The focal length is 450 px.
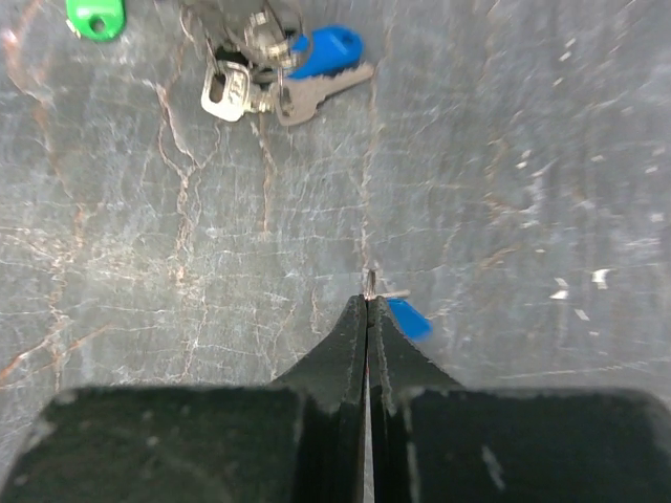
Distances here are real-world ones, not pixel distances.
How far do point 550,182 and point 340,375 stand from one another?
0.633 feet

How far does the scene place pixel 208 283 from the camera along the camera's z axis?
22.3 centimetres

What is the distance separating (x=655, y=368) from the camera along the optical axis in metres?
0.24

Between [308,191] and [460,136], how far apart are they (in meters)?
0.08

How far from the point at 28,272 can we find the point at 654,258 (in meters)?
0.32

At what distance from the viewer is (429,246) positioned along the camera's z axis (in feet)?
0.75

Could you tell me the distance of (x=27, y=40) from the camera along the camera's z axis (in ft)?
0.69

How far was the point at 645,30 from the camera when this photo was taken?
226mm

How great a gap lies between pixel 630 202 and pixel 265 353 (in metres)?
0.21

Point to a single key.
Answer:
(381, 293)

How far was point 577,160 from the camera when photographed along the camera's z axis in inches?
9.01

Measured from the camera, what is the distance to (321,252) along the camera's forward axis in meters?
0.23

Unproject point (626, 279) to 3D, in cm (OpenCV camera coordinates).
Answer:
(15.9, 1.5, 23.5)

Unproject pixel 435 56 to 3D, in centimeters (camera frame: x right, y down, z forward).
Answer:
(5.0, -9.7, 22.1)

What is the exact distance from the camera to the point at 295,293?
8.87 inches
